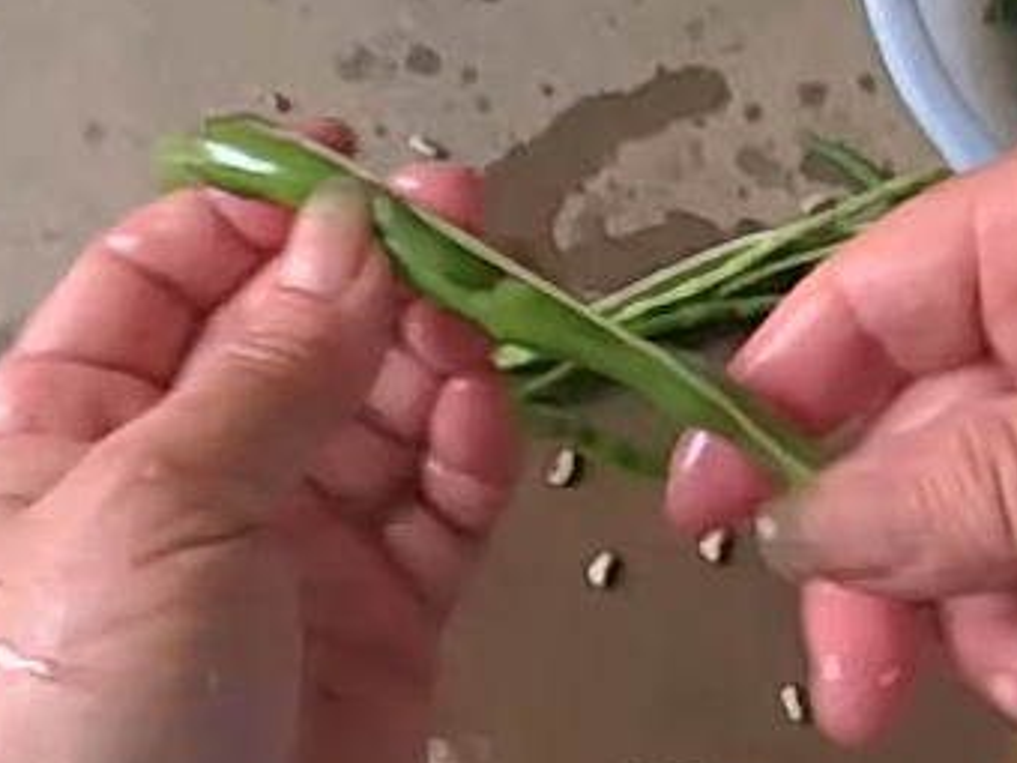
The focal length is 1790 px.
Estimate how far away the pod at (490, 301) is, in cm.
25.0
